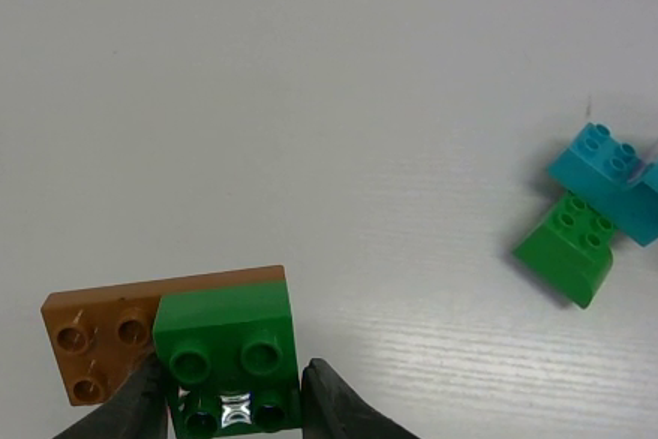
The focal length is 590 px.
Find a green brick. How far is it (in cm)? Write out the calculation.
Location: (568, 252)
Opposite edges: (548, 281), (600, 214)
Span in pixels = √((600 − 548)² + (281 − 214)²) = 85 px
Actual span ≈ 4.1 cm
Distance from the camera = focal length × actual span / span in pixels = 590 × 4.1 / 85 = 28.5 cm
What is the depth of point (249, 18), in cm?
37.4
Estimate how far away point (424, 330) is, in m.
0.33
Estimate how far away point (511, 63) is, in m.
0.34
